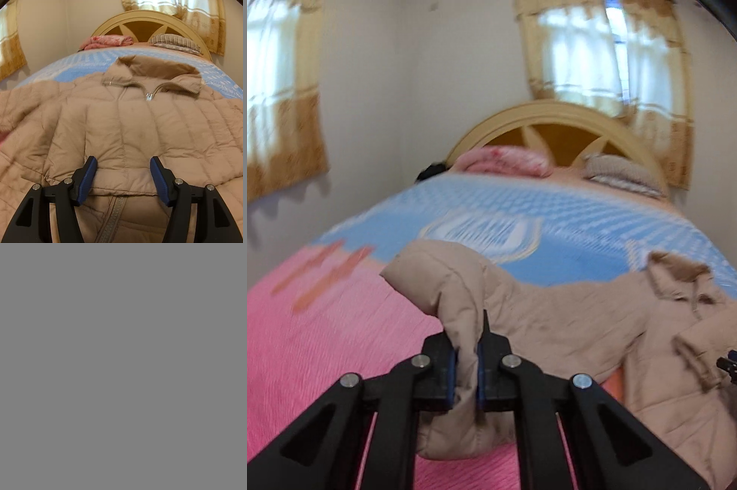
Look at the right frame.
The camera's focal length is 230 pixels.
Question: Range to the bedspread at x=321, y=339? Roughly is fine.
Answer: 28cm or so.

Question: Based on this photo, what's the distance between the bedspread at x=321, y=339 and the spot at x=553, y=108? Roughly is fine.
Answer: Close to 192cm.

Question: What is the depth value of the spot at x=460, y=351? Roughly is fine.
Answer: 8cm or so.

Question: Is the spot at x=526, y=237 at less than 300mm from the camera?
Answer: no

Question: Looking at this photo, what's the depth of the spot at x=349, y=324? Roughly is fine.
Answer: 32cm, roughly.

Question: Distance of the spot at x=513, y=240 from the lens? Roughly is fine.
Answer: 62cm or so.

